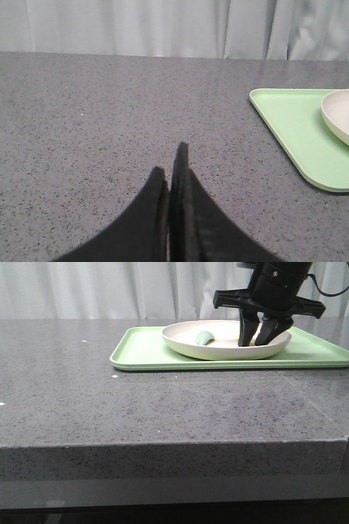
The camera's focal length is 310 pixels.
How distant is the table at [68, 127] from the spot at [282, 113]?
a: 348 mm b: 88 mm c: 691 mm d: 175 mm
a: 348 mm
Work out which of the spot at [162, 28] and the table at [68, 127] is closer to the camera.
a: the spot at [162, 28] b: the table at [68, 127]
b: the table at [68, 127]
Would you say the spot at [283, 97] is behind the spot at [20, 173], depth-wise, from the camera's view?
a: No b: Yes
b: Yes
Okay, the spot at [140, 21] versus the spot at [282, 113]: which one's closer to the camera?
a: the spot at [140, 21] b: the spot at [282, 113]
b: the spot at [282, 113]
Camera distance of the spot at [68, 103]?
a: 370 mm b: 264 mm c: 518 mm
c: 518 mm
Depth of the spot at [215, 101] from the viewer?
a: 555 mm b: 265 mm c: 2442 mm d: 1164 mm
a: 555 mm
